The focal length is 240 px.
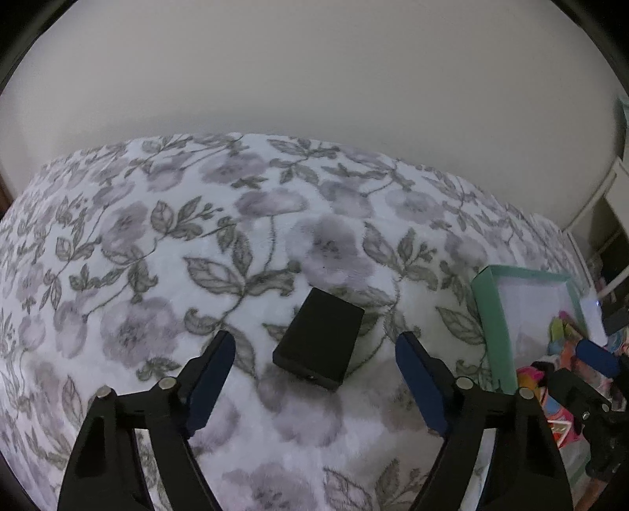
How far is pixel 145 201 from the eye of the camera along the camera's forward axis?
0.673ft

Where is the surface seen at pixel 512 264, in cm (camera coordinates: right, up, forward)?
(25.0, 0.7, 22.7)

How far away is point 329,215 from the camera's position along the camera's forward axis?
214mm

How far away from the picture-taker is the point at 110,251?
0.552 feet

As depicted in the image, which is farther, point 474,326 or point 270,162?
point 270,162

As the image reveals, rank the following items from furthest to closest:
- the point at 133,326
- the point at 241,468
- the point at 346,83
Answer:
the point at 346,83 → the point at 133,326 → the point at 241,468

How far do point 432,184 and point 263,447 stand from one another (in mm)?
333

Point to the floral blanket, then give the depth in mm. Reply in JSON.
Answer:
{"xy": [196, 235], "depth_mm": 189}

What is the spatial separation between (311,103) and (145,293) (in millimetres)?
292

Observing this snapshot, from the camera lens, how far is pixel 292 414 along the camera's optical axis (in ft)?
0.423

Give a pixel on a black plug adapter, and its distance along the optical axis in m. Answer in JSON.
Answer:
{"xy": [319, 337], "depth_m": 0.131}

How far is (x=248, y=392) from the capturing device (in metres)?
0.133

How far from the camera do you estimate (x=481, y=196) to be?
293 millimetres

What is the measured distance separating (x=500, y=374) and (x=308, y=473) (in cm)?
16.4

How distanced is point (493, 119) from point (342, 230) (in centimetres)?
31.0

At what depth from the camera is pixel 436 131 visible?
0.889ft

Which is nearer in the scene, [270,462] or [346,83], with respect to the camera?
[270,462]

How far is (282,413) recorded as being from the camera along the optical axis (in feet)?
0.421

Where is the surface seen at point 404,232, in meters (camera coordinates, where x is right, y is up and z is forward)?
(0.086, 0.036, 0.216)
